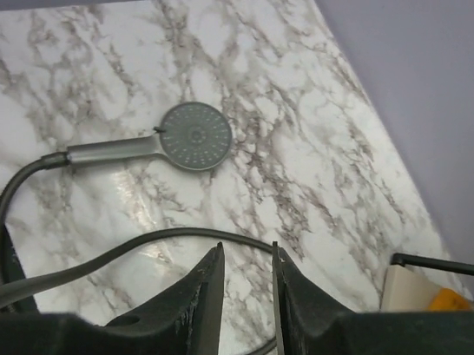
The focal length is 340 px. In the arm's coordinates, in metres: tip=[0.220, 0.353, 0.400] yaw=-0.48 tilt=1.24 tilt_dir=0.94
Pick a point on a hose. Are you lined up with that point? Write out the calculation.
Hose: at (199, 232)
Spot straight below the gripper: (157, 307)
Error right in the image: about 0.052 m
Error up in the image: about 0.113 m
Image right, in the arm's axes = (cos(yaw), sin(yaw)) = (cos(-0.48), sin(-0.48)) = (0.887, -0.462)
Image up, in the arm's axes = (-sin(yaw), cos(yaw)) = (0.462, 0.887)
Move = error right * image right + error up * image up = 0.052 * (0.887, -0.462) + 0.113 * (0.462, 0.887) = (0.098, 0.076) m
Goal = tip + move = (0.220, 0.353) + (0.098, 0.076) = (0.318, 0.429) m
Length of the move = sqrt(0.098^2 + 0.076^2) = 0.124 m
Lined up (within 0.02 m)? 0.124 >= 0.02, so no
